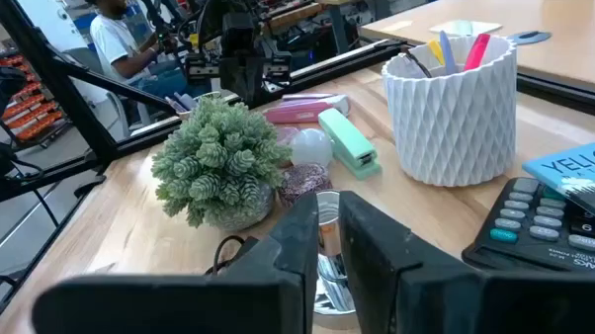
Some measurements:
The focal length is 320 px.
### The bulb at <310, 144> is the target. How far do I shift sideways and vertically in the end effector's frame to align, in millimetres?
1 right, 70 down

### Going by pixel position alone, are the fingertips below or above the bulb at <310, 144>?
below

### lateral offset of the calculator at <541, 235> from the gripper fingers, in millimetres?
154 right

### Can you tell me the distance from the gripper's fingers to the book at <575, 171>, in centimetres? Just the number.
25.1

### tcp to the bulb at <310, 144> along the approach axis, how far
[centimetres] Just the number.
27.6

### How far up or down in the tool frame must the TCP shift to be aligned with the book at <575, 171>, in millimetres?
45 down

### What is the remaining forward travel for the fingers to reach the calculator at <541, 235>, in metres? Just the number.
0.091

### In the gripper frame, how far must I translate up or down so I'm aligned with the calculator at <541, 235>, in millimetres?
73 down

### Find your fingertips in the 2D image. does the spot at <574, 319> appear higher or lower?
lower

